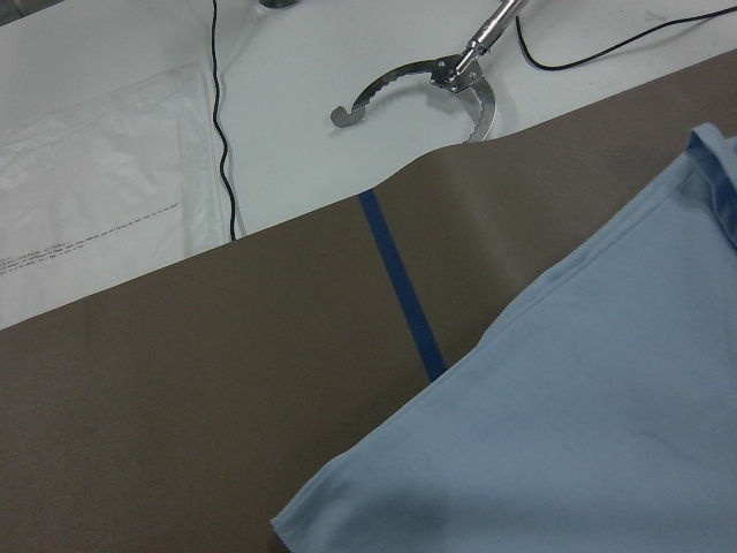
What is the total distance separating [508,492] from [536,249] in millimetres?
129

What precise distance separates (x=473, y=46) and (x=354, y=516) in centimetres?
43.3

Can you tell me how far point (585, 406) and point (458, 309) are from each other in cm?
7.7

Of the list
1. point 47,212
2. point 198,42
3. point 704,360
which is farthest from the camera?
point 198,42

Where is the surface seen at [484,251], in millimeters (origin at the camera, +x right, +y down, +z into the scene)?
(64, -16, 298)

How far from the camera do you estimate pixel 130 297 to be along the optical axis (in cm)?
33.9

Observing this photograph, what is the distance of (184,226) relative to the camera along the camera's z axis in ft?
1.68

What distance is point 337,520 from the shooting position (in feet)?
0.79

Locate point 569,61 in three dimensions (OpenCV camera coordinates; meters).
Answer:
(0.193, -0.210, 0.516)

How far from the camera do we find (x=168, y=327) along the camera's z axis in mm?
320

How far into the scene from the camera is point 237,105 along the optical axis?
0.59 m

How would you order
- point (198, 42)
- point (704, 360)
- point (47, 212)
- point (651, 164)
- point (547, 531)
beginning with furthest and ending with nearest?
point (198, 42) > point (47, 212) > point (651, 164) > point (704, 360) > point (547, 531)

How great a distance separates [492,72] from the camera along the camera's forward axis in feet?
1.74

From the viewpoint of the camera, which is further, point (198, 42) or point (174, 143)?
point (198, 42)

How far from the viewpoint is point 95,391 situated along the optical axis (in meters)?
0.31

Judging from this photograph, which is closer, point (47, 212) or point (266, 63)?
point (47, 212)

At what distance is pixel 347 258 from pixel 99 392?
0.531ft

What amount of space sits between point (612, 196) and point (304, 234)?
180 millimetres

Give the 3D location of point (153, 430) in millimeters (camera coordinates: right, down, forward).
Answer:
(-115, 81, 287)

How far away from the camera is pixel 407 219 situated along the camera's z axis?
0.32m

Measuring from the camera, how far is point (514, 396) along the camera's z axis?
24.6 cm

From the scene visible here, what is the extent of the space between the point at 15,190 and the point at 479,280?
551mm

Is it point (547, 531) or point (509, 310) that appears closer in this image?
point (547, 531)
